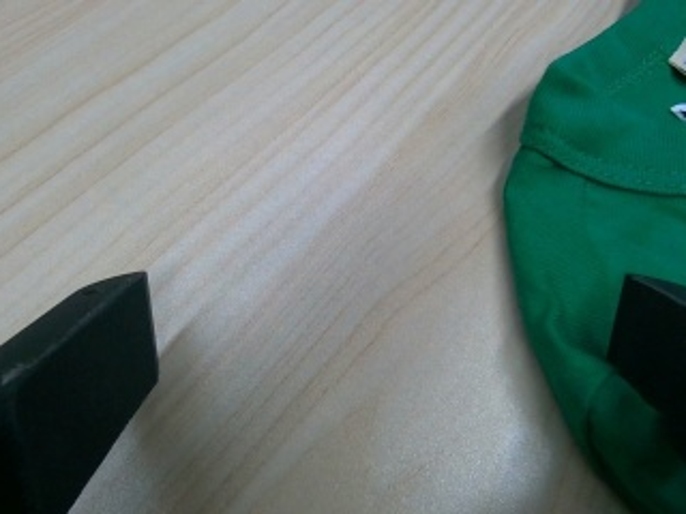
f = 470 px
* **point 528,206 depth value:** 0.11 metres.
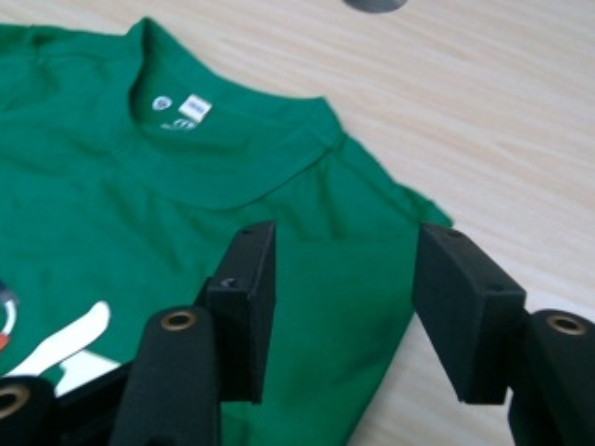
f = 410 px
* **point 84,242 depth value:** 0.19 metres.
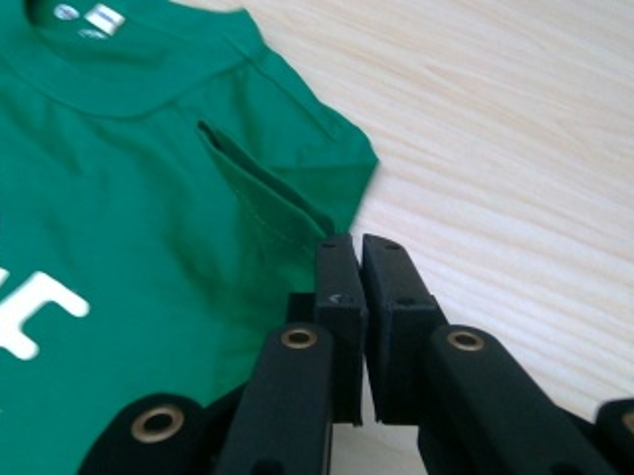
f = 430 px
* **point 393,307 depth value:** 0.07 metres.
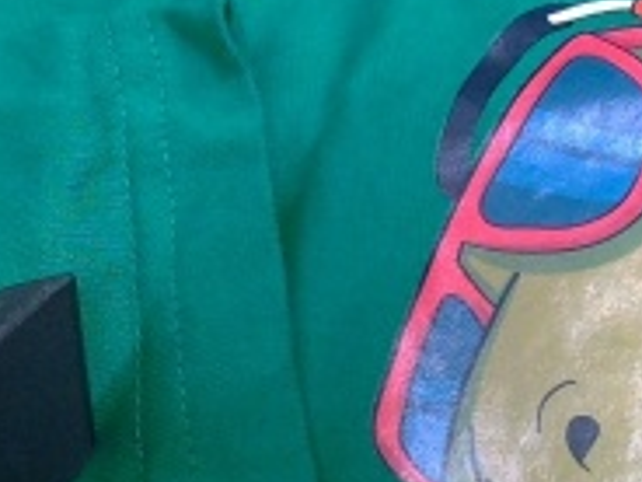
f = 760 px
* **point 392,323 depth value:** 0.09 metres.
